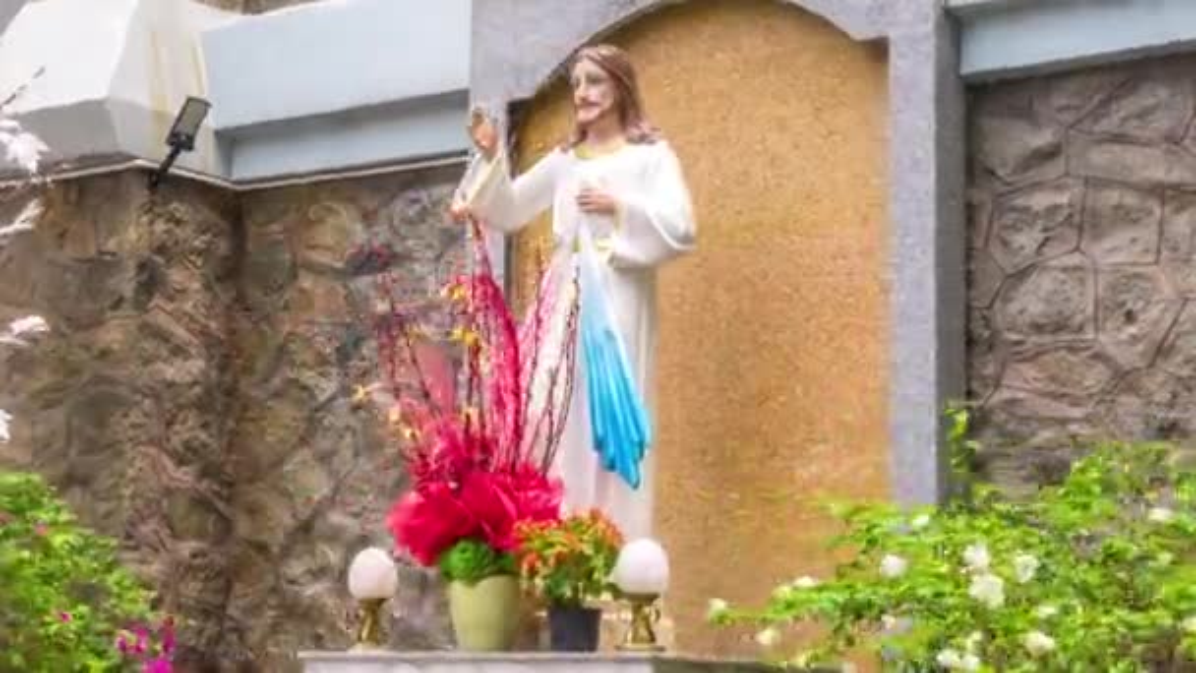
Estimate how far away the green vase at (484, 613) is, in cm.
593.8
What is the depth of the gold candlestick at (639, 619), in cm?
558.6
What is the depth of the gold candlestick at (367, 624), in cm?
612.9
